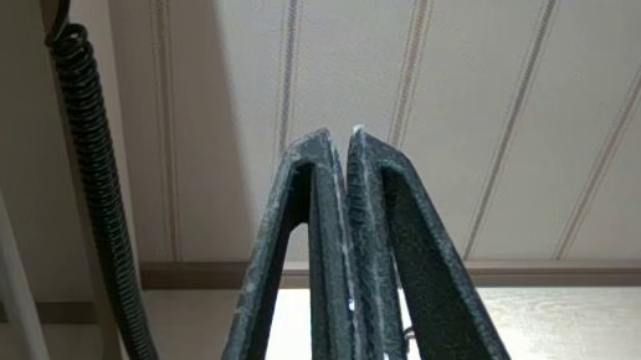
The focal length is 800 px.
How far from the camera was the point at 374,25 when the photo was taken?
0.819 meters

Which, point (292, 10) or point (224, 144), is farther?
point (224, 144)

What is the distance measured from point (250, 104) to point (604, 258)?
1.966 ft

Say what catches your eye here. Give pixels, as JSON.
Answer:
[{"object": "coiled black cable", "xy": [90, 143]}]

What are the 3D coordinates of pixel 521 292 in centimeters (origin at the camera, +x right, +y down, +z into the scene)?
(27.1, 15.3, 110.6)

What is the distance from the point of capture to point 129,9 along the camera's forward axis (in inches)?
30.73

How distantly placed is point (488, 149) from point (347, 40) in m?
0.254

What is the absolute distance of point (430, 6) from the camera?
807 millimetres

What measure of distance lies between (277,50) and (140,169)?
249 millimetres

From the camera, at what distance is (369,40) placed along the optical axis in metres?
0.833

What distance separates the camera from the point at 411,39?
838 millimetres

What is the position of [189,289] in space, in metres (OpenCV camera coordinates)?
(-0.182, 0.151, 1.097)

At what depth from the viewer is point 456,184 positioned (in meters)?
1.028

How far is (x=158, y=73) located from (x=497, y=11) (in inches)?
14.05

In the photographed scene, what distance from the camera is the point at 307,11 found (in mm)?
801

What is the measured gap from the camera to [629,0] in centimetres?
81.9
